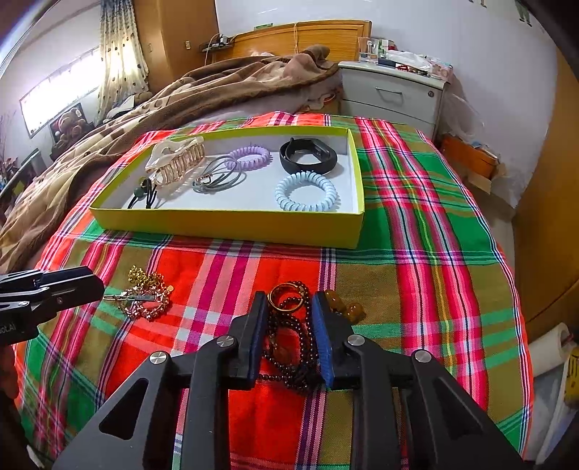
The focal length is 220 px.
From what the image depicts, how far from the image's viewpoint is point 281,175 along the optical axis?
0.219 m

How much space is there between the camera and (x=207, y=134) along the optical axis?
25.3cm

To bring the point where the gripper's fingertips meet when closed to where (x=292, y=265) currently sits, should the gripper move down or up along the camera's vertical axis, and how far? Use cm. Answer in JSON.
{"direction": "up", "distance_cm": 2.1}

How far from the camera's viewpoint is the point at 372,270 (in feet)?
0.464

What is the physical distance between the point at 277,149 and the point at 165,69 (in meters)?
2.073

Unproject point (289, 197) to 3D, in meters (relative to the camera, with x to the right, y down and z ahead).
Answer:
(0.001, -0.040, 0.195)

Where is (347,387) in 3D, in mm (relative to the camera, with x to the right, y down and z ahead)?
(20, 50, 64)

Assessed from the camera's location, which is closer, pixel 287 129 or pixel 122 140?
pixel 287 129

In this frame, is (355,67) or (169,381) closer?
(169,381)

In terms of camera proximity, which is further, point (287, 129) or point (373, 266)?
point (287, 129)

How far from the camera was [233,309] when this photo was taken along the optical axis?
0.132 metres

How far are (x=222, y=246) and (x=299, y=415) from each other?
0.127 meters

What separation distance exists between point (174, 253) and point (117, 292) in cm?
6.4

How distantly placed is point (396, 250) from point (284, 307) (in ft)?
0.293

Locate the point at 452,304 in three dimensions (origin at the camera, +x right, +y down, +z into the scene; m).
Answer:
(0.112, 0.042, 0.117)

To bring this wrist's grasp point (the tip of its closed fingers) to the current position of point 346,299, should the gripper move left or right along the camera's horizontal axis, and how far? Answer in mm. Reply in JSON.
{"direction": "right", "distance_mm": 35}

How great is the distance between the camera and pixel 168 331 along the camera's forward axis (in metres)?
0.123

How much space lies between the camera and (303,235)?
0.150 meters

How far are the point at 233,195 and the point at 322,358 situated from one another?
0.168 m

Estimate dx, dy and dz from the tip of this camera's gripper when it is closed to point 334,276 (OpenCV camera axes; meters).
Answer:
(0.029, -0.014, 0.012)

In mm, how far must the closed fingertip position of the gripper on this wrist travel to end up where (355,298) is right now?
40

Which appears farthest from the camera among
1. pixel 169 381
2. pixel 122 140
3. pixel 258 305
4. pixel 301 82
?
pixel 301 82

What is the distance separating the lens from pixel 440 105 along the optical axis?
527mm

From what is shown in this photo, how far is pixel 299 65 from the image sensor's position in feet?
2.179

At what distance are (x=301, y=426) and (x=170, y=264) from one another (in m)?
0.144

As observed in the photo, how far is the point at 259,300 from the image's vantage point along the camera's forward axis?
0.359 ft

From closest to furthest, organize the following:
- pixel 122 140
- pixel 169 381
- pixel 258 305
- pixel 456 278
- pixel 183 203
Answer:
pixel 169 381 → pixel 258 305 → pixel 456 278 → pixel 183 203 → pixel 122 140
